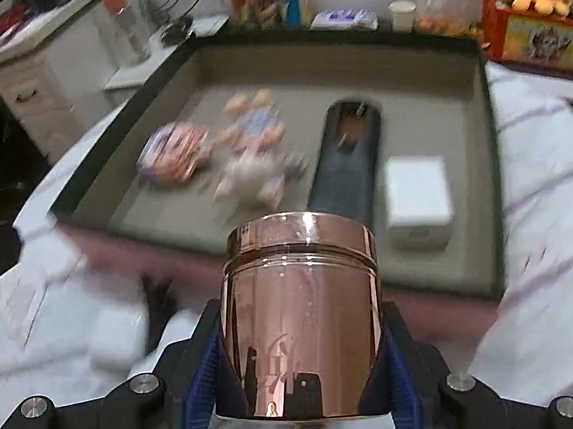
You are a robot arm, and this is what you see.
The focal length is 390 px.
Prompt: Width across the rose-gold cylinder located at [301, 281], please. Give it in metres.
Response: About 0.040 m across.

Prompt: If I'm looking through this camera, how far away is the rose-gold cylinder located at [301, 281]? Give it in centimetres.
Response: That's 9.1 cm.

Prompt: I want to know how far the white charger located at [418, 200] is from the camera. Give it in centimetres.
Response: The depth is 22.2 cm.

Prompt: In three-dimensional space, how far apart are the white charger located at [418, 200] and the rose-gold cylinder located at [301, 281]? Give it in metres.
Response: Roughly 0.151 m in a straight line.

